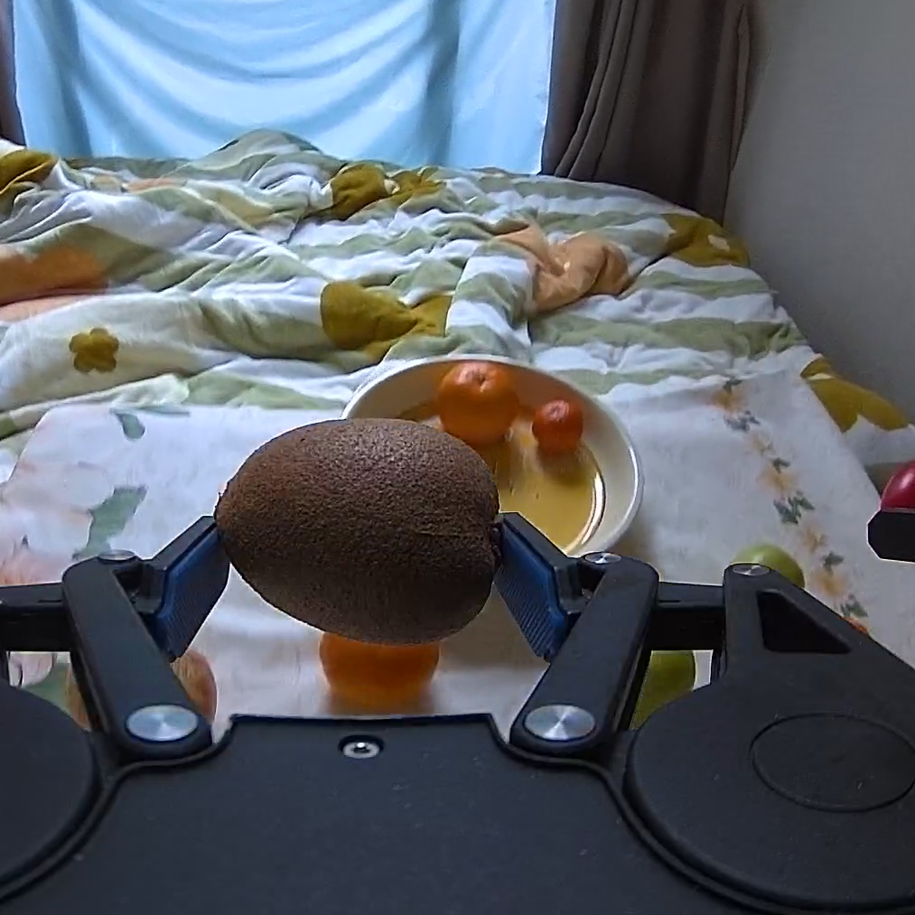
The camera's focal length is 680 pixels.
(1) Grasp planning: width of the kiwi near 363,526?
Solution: 2.1 inches
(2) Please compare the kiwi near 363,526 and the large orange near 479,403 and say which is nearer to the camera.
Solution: the kiwi
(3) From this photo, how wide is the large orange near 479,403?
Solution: 2.1 inches
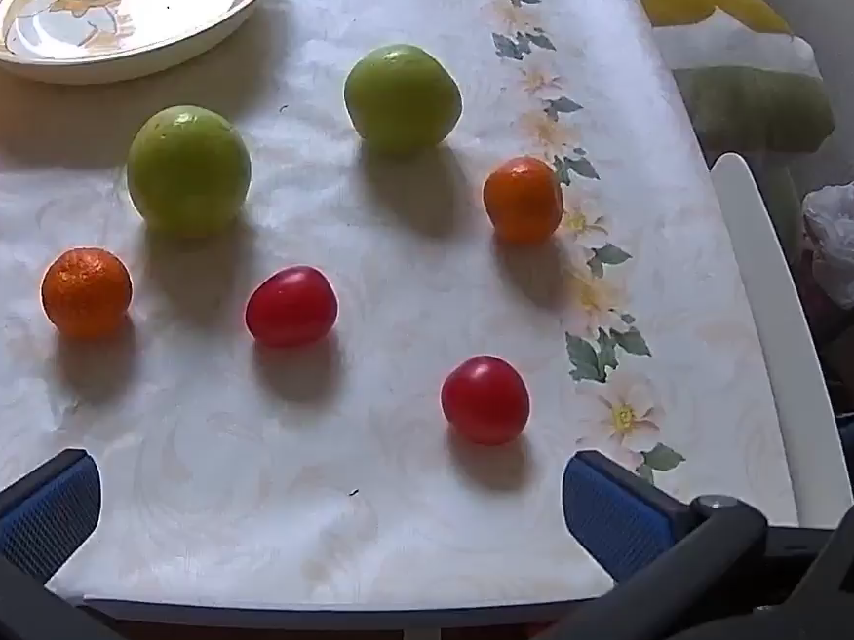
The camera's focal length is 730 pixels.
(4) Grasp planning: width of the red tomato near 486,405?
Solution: 1.3 inches
